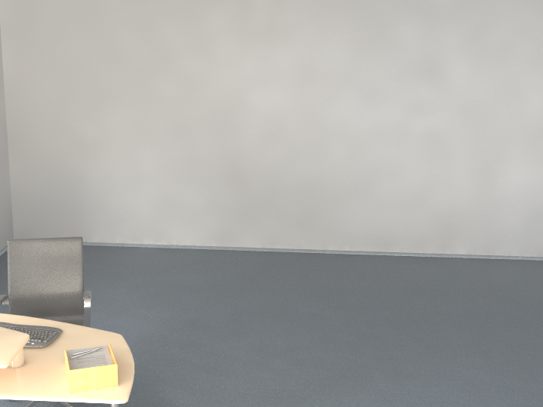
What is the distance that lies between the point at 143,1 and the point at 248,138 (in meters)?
1.84

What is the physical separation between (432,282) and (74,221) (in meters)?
4.00

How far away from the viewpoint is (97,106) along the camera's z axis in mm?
7282

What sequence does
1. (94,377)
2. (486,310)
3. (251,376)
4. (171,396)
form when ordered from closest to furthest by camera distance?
(94,377), (171,396), (251,376), (486,310)

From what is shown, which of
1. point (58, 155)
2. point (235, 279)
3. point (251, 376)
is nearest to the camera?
point (251, 376)

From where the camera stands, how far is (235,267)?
7.09 meters

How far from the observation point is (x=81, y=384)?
313cm

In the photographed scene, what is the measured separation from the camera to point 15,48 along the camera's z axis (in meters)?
7.12

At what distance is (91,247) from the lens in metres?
7.57

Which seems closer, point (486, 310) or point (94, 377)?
point (94, 377)

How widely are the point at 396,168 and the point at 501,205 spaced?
1.25m

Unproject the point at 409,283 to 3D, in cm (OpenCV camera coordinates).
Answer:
(139, 81, 683)

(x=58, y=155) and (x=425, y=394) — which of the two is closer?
(x=425, y=394)

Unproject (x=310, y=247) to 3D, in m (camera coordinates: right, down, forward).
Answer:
(0.44, 0.50, 7.69)

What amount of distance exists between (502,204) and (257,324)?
344 cm

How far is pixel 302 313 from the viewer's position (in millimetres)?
5973

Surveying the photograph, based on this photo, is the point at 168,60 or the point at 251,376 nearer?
the point at 251,376

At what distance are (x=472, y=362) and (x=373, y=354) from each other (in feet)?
2.45

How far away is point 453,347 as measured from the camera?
214 inches

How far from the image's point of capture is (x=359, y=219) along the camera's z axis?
7618 mm

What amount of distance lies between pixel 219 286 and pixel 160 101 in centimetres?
218

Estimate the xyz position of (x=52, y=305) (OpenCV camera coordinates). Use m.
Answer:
(-1.45, 0.68, 4.38)

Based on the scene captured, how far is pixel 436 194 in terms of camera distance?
7.56 metres
